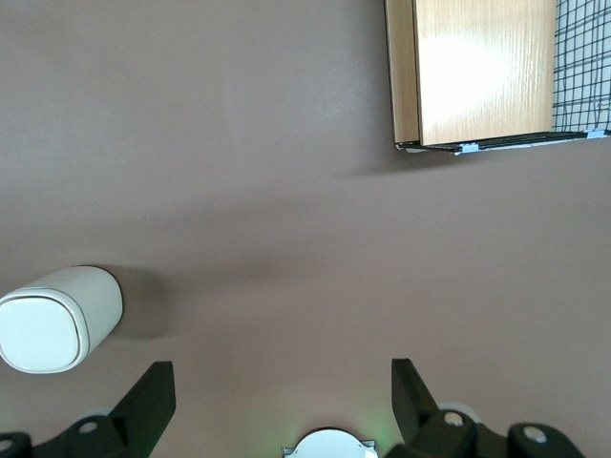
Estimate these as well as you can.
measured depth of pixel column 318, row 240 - 635 millimeters
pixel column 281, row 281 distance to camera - 652 millimeters
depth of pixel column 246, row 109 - 585 millimeters
